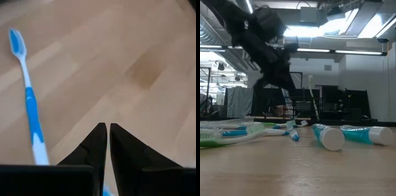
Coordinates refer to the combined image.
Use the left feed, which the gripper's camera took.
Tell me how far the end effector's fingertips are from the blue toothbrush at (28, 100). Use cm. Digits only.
10.8

